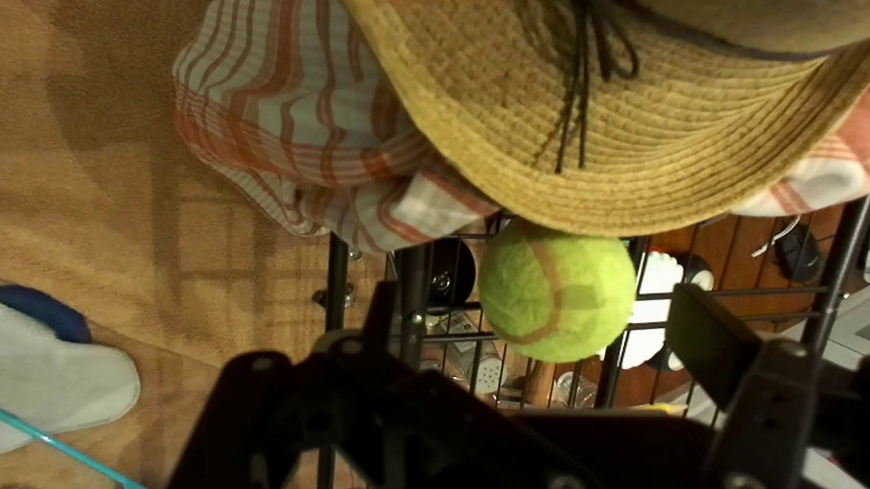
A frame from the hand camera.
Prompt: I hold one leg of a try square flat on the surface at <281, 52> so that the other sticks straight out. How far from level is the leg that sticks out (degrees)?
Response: 14

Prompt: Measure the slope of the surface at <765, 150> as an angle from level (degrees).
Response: 50

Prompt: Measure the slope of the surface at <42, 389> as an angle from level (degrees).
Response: 12

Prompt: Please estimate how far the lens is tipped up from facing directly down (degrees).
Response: 26

